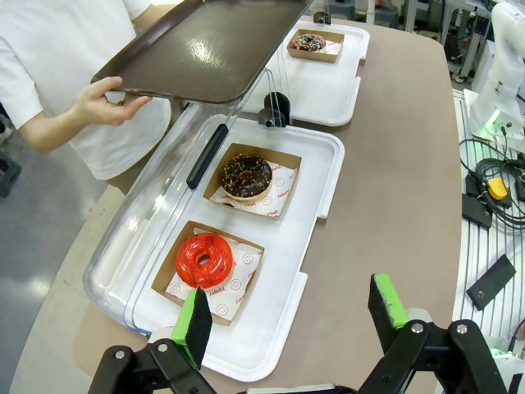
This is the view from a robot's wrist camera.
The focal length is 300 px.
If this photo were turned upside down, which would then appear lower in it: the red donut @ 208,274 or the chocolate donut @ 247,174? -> the chocolate donut
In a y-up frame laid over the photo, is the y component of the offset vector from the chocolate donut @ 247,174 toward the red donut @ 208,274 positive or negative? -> negative
